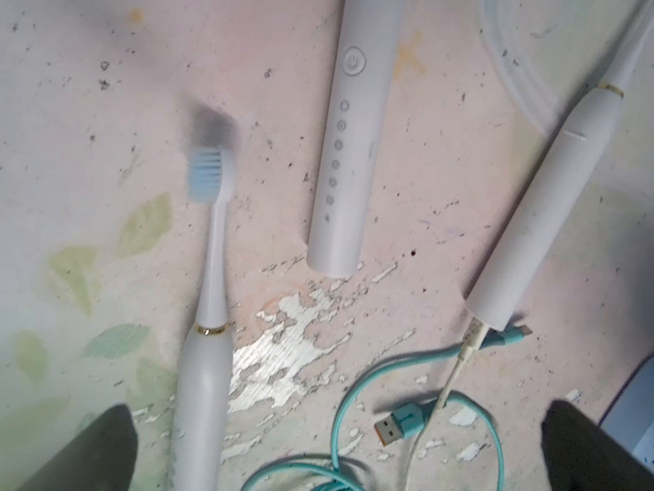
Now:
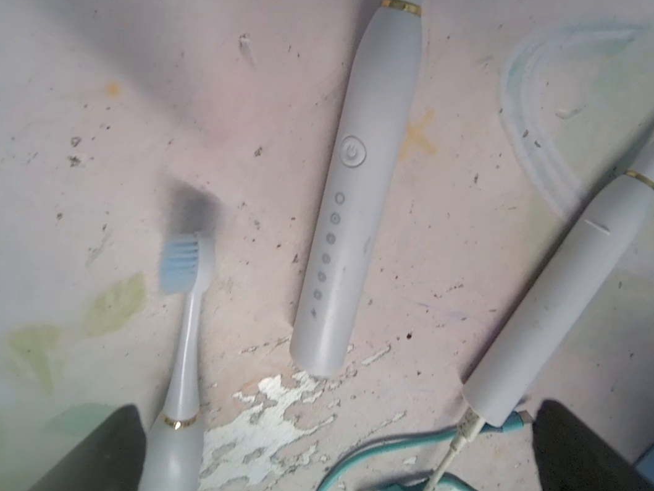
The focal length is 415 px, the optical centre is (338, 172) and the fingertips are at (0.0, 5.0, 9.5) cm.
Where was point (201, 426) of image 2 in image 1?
[229, 344]
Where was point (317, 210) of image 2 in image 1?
[324, 126]
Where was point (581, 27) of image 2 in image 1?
out of view
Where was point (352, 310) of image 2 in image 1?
[362, 215]
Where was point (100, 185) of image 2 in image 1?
[128, 107]
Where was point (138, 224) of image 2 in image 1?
[163, 146]
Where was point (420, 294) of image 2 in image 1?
[420, 210]
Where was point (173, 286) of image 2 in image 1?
[200, 195]
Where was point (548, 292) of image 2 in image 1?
[536, 200]
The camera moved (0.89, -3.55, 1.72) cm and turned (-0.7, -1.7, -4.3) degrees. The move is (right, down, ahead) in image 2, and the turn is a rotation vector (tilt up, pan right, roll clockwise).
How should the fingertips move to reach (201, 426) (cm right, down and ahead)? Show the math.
Match in image 1: (229, 344)
Lens distortion: small
Corrected for the turn = (229, 344) rotated by (0.7, 1.7, 4.3) degrees = (230, 329)
Parallax in y = 329 - 426 = -97 px
Pixels from centre = 329 - 172 = 157 px
Depth = (focal length * move down - pixels from centre * move ahead) / parallax = (415 * (-3.55) - 157 * 1.72) / (-97) = (-1473.25 - 270.04) / (-97) = -1743.29 / (-97) = 18.0 cm
Right of the camera: about -5.9 cm
Down from the camera: about 10.3 cm
From the fingertips = (right, down, depth) - fingertips = (-5.9, 10.3, 18.0) - (0.0, 5.0, 9.5) = (-5.9, 5.3, 8.5) cm
Between the fingers? no
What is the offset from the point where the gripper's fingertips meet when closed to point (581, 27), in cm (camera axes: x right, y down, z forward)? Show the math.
Match in image 1: out of view, so can't triangulate
Depth by eye: about 17.8 cm
Right of the camera: about 10.5 cm
Down from the camera: about -5.8 cm
From the fingertips = (right, down, depth) - fingertips = (10.5, -5.8, 17.8) - (0.0, 5.0, 9.5) = (10.5, -10.8, 8.3) cm
Between the fingers? no
